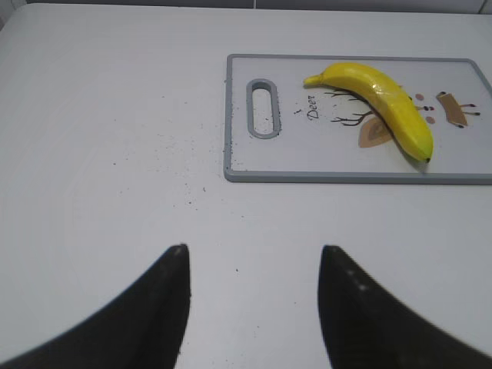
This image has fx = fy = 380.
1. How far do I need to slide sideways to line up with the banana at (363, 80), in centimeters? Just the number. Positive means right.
+13.9
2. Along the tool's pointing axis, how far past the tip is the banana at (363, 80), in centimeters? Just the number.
38.4
